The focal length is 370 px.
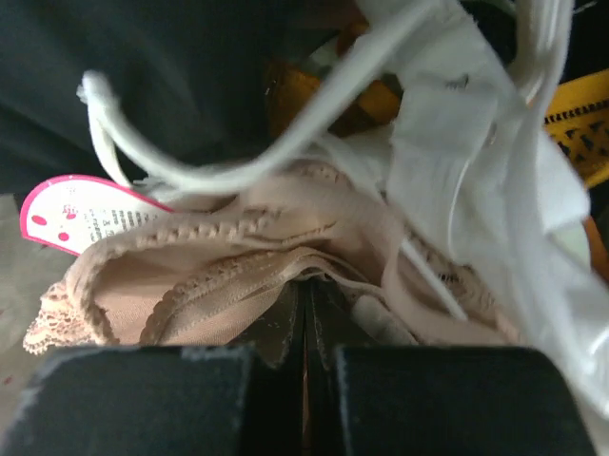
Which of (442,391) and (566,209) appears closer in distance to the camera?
(442,391)

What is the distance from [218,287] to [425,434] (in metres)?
0.11

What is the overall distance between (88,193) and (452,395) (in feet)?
0.43

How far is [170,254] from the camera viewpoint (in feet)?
0.43

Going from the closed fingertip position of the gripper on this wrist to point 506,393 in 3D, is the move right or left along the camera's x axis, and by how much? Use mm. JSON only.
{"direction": "right", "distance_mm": 19}

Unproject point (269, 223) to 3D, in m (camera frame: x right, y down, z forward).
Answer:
(-0.013, -0.003, 0.128)

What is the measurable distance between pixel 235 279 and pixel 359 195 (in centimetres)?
5.2

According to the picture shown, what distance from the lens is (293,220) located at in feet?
0.42

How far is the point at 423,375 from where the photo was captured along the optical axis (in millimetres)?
33

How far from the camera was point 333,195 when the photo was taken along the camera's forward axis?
0.408 ft

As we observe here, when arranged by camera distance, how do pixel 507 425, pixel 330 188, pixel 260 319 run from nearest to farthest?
pixel 507 425 → pixel 260 319 → pixel 330 188

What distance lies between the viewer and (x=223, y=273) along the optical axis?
0.13m

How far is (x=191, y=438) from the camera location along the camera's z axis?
3.1 centimetres

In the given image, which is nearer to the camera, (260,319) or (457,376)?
(457,376)

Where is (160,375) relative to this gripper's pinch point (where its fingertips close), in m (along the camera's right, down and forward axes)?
(-0.011, -0.007, -0.117)

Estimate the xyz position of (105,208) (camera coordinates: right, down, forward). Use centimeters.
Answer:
(-7.0, -0.8, 12.8)

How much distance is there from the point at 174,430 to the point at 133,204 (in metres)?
0.11

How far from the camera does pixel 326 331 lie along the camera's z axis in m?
0.09

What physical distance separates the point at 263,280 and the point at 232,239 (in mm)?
18

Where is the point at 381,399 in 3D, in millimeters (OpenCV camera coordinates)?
(7, 15, 33)

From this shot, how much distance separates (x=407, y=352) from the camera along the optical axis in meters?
0.03

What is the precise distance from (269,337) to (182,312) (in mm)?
62

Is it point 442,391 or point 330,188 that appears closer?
point 442,391

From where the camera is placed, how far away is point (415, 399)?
32mm

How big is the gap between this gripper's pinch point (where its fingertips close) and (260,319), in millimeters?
55

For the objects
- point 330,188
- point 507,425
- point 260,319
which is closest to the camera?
point 507,425
